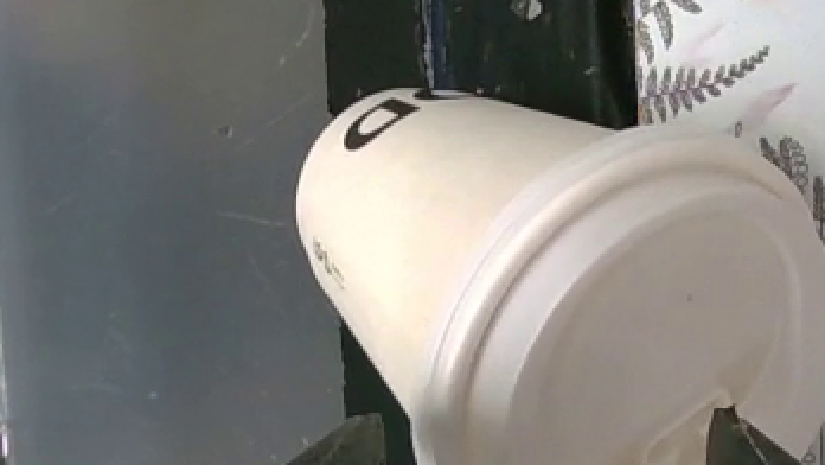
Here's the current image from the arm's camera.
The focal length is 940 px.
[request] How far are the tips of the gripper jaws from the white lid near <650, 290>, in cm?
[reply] approx. 3.0 cm
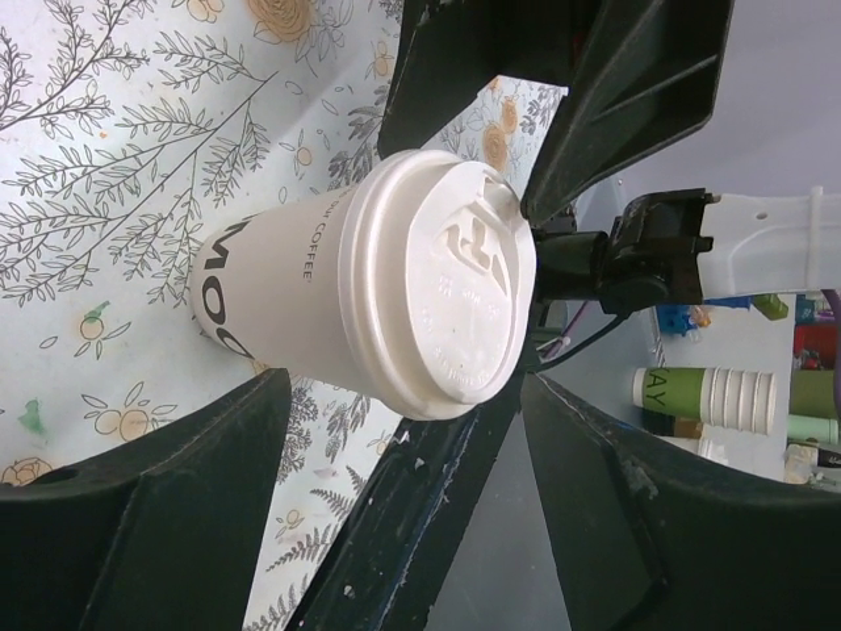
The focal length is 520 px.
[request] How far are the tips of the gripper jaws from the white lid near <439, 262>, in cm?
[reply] approx. 3.6 cm
